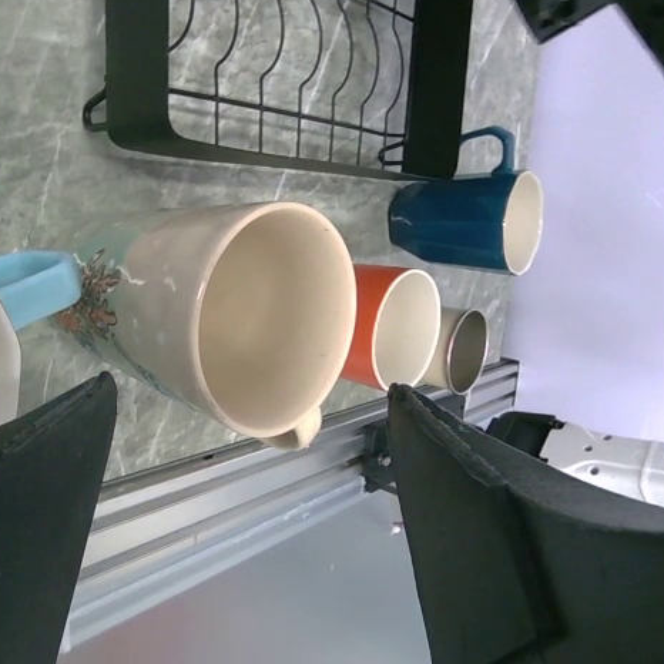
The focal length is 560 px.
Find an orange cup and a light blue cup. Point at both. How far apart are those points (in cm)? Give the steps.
Orange cup: pixel (396, 328), depth ≈ 40.0 cm
Light blue cup: pixel (36, 285), depth ≈ 18.3 cm
Offset across the image ≈ 16.7 cm
Depth offset = 40.0 - 18.3 = 21.7 cm
Total distance = √(offset across the image² + depth offset²) = √(16.7² + 21.7²) = 27.4 cm
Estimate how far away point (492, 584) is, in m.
0.078
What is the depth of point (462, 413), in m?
0.679
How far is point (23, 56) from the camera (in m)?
0.261
